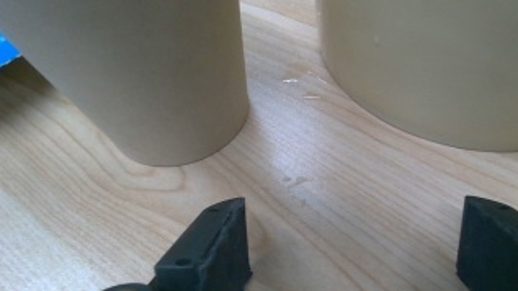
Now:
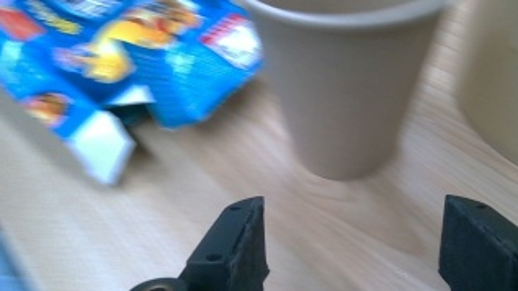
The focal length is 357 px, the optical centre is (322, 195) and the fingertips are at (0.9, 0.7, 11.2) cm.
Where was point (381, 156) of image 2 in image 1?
[228, 132]
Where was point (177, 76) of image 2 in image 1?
out of view
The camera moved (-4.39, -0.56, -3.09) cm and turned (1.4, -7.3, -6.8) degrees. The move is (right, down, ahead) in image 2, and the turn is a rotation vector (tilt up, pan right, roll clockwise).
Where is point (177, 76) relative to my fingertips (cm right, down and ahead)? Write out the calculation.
Same point in image 1: out of view, so can't triangulate
Estimated depth ≈ 16.8 cm
Right of the camera = (x - centre x) * depth / focal length = (177 - 322) * 16.8 / 357 = -6.8 cm
Down from the camera = (y - centre y) * depth / focal length = (76 - 195) * 16.8 / 357 = -5.6 cm
Offset = (right, down, depth) - fingertips = (-6.8, -5.6, 16.8) - (0.9, 0.7, 11.2) = (-7.7, -6.3, 5.6) cm
Between the fingers? no
